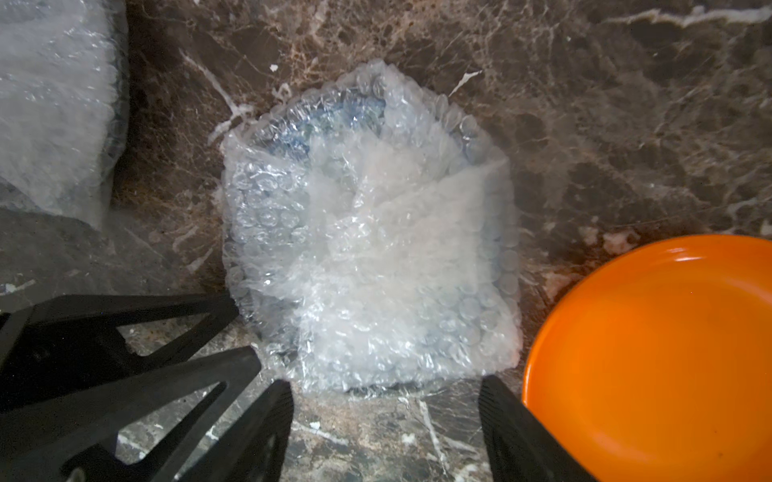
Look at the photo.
Along the approach axis only, how far from the fingertips to the bubble wrap located at x=371, y=255?
Answer:
1.8 inches more.
need to line up on the bubble wrap located at x=371, y=255, how much each way
Answer:
Slide 0.3 inches to the left and 1.1 inches up.
Distance the end effector must still advance to draw level with the orange plate located at x=647, y=387?
Answer:
That'd be 1.4 inches.
Compute the lateral displacement of the orange plate located at x=647, y=387 from the center of the fingertips.
Answer:
5.6 inches to the right, roughly.
